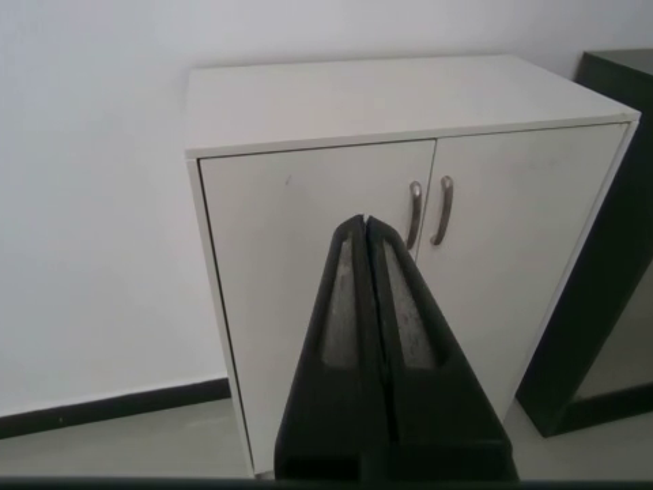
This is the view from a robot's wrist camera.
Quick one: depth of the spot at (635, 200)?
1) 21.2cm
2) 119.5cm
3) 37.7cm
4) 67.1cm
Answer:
4)
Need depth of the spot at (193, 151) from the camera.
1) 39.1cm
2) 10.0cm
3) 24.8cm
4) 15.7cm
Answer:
1)
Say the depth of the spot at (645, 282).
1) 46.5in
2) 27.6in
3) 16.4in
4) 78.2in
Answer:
2)
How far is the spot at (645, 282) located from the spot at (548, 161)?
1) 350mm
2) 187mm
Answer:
1)
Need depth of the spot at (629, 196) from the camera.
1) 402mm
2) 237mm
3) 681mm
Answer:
3)
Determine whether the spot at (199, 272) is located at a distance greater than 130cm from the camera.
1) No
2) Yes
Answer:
1)
